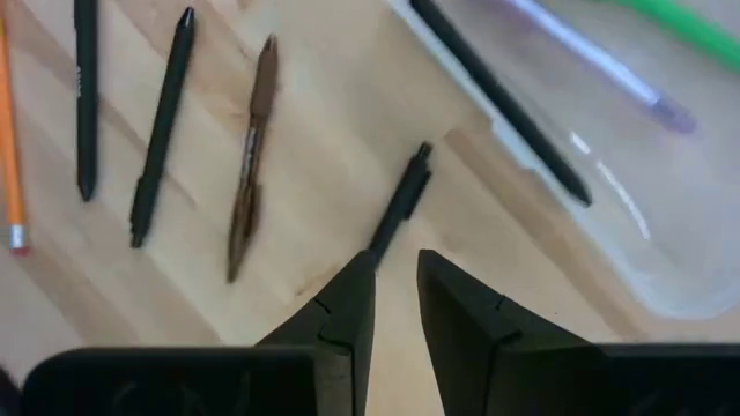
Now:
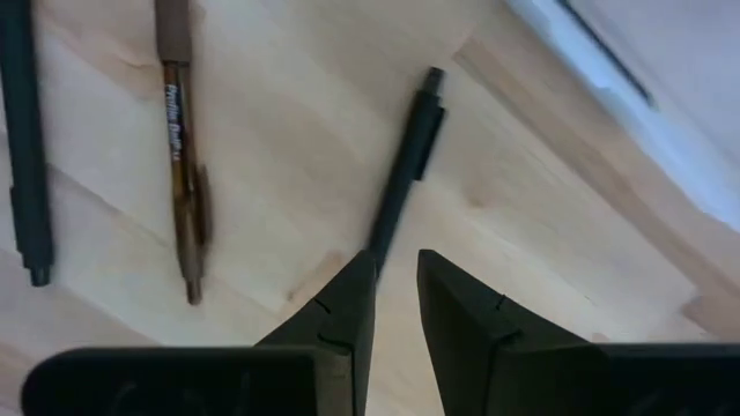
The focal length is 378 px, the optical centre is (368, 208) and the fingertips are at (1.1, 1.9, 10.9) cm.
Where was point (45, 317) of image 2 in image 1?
[130, 274]
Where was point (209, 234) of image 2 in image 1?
[253, 233]
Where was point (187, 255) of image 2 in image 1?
[234, 245]
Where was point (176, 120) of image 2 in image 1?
[250, 151]
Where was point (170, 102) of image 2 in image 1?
[249, 139]
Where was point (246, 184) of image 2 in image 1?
[286, 202]
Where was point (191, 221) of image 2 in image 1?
[243, 220]
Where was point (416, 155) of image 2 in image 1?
[406, 201]
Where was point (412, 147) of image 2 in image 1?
[403, 195]
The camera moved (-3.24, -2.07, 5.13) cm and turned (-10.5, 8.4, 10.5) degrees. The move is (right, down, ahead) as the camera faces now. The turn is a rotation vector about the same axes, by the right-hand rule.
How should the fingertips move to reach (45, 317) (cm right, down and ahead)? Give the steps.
Match in image 1: (130, 274)
Lens distortion: small
With the camera's turn undone = (130, 274) rotated by (10.5, -8.4, -10.5) degrees = (64, 258)
Disparity in y = 258 - 317 = -59 px
Pixels from centre = 258 - 208 = 50 px
Depth = (focal length * move down - pixels from centre * move ahead) / disparity = (378 * (-2.07) - 50 * 5.13) / (-59) = (-782.46 - 256.5) / (-59) = -1038.96 / (-59) = 17.6 cm
Right of the camera: about -15.3 cm
Down from the camera: about 5.2 cm
Offset = (right, down, depth) - fingertips = (-15.3, 5.2, 17.6) - (1.1, 1.9, 10.9) = (-16.4, 3.3, 6.7) cm
If I closed now, would that point be between the fingertips? no
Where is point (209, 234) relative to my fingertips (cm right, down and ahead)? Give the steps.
Match in image 1: (253, 233)
Lens distortion: small
With the camera's turn undone = (253, 233) rotated by (10.5, -8.4, -10.5) degrees = (190, 190)
Disparity in y = 190 - 234 = -44 px
Pixels from centre = 190 - 208 = -18 px
Depth = (focal length * move down - pixels from centre * move ahead) / disparity = (378 * (-2.07) - (-18) * 5.13) / (-44) = (-782.46 - (-92.34)) / (-44) = -690.12 / (-44) = 15.7 cm
Right of the camera = (x - centre x) * depth / focal length = (209 - 368) * 15.7 / 378 = -6.6 cm
Down from the camera = (y - centre y) * depth / focal length = (234 - 208) * 15.7 / 378 = 1.1 cm
Offset = (right, down, depth) - fingertips = (-6.6, 1.1, 15.7) - (1.1, 1.9, 10.9) = (-7.7, -0.8, 4.8) cm
If I closed now, would that point be between the fingertips? no
